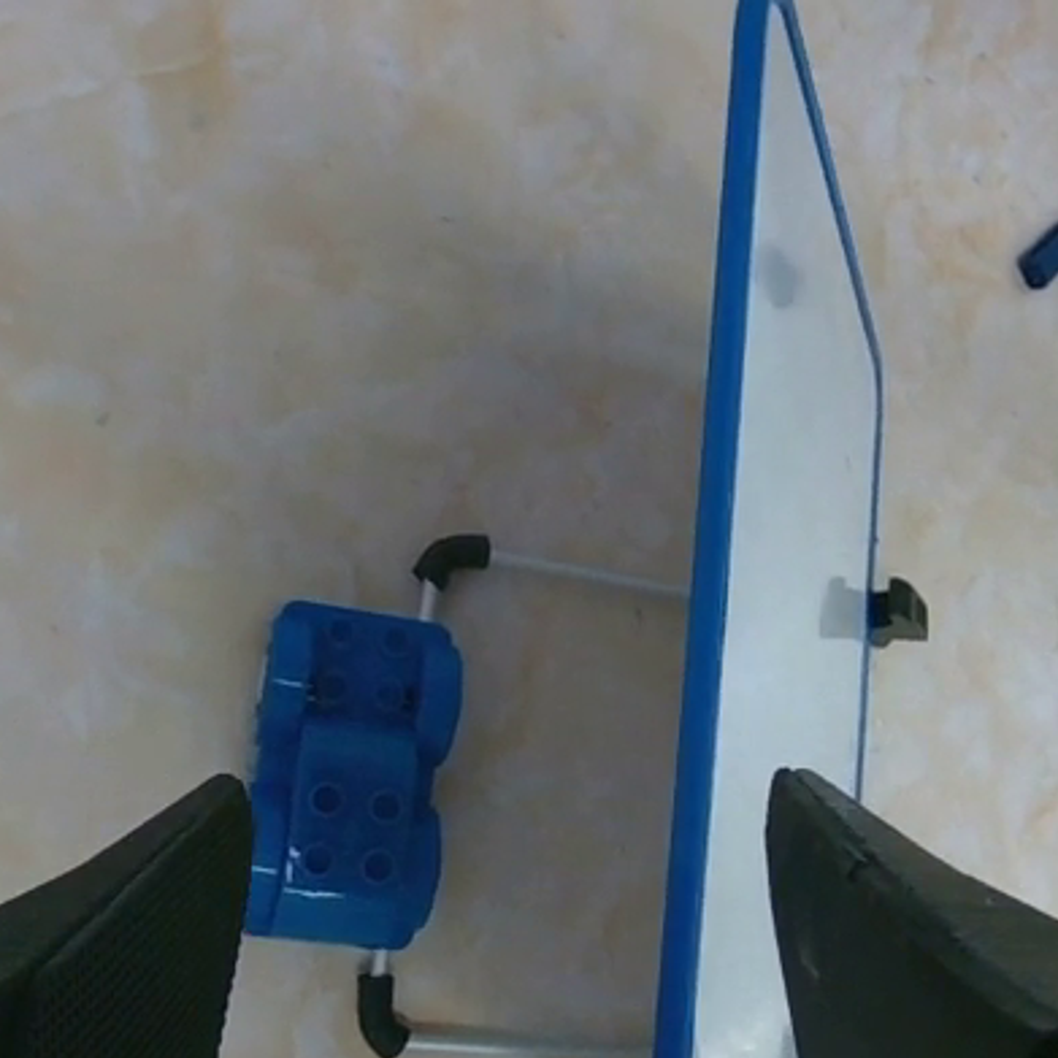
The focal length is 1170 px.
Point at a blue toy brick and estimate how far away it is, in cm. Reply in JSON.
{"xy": [366, 677], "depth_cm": 32.8}
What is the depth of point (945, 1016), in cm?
8.4
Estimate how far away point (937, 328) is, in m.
0.435
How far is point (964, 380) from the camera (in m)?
0.435
